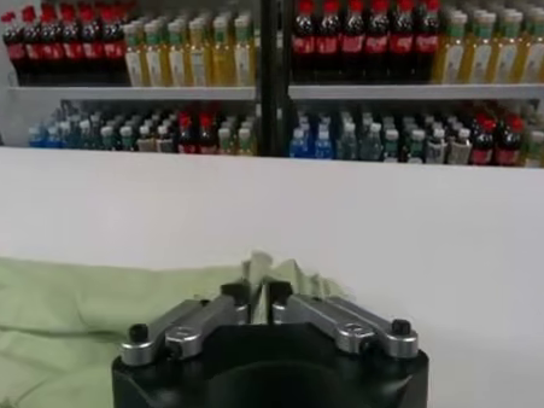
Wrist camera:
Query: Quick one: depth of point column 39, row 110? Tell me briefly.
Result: 1535 millimeters, roughly.
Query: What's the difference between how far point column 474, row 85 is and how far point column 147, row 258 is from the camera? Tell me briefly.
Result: About 798 millimeters.
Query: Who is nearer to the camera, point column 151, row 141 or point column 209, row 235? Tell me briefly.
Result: Going with point column 209, row 235.
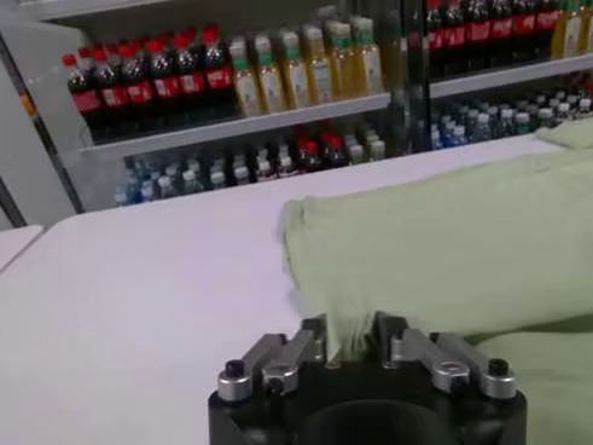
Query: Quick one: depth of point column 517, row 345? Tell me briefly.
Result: 247 millimeters, roughly.
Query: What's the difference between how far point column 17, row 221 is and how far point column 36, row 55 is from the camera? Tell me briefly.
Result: About 811 millimeters.
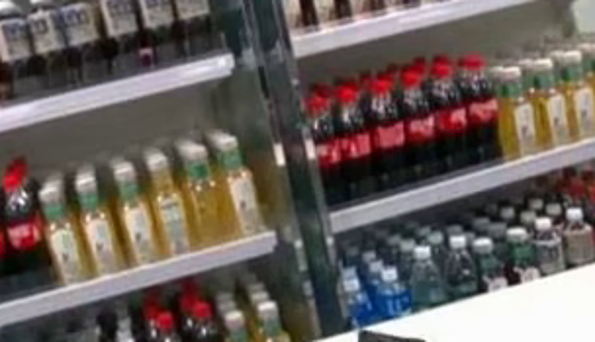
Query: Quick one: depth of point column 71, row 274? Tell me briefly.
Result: 1186 millimeters, roughly.
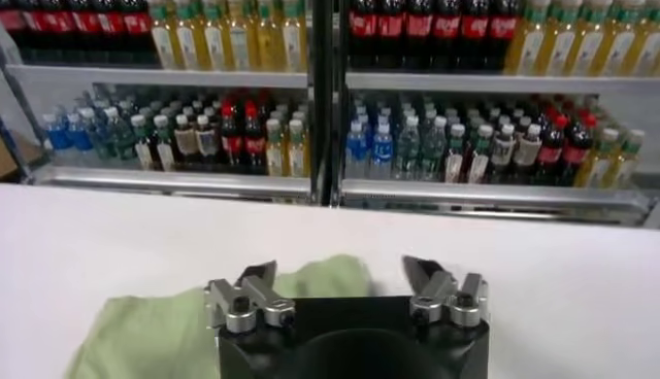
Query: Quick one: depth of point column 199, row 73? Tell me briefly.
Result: 942 millimeters, roughly.
